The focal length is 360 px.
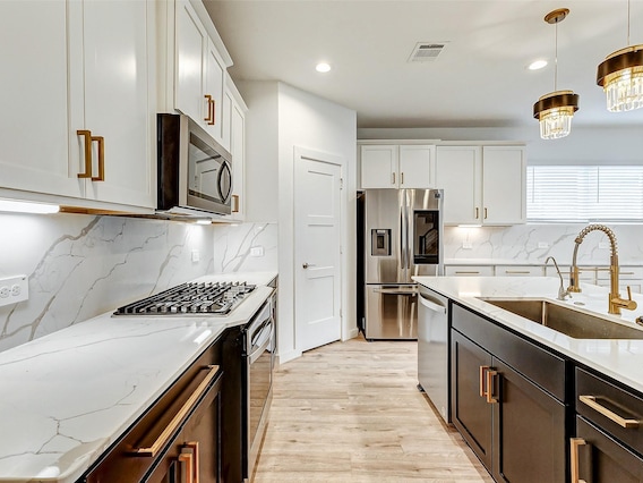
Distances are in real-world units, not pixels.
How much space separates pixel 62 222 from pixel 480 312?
6.09 feet

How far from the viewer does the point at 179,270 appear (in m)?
2.51

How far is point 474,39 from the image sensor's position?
9.02 feet

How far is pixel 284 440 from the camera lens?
2175mm

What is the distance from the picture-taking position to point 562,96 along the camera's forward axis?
2239mm

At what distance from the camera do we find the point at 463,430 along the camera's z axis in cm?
201

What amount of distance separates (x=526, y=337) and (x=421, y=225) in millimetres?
2879

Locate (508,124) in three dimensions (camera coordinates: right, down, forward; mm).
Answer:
(2542, -1588, 4879)

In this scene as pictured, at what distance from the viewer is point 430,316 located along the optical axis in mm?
2551

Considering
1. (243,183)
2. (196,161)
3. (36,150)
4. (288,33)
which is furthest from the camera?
(243,183)

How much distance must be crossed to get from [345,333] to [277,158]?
2.14 metres

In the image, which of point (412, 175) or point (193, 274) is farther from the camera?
point (412, 175)

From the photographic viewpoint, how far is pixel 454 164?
4688mm

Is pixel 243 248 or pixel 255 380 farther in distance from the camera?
pixel 243 248

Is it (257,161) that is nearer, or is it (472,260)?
(257,161)

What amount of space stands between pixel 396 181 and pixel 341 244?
3.74 ft

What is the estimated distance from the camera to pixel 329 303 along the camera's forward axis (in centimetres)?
404

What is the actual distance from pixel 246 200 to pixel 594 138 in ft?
15.9

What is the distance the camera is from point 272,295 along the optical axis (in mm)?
2525

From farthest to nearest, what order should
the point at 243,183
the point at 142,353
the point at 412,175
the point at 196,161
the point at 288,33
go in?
the point at 412,175, the point at 243,183, the point at 288,33, the point at 196,161, the point at 142,353

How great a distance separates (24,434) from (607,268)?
5319mm

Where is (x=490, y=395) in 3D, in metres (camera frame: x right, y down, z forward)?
(0.77, 0.70, 1.63)

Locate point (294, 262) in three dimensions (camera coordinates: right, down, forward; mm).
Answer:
(-266, 211, 3598)
